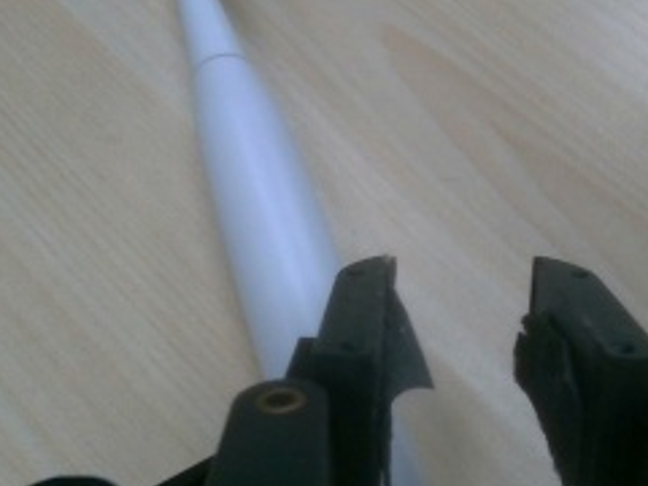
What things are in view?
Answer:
White tapered stick, black gripper jaws, wooden surface
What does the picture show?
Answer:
A long, white, tapered object lies on a light wooden surface, with a black gripper's open jaws in the foreground.
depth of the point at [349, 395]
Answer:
Roughly 7.2 cm
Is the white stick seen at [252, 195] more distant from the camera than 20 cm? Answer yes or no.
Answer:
No
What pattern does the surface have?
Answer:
Light wood grain
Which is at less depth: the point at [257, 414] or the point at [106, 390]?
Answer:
The point at [257, 414]
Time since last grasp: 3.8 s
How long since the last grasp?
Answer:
It has been 3.8 s since the last grasp.
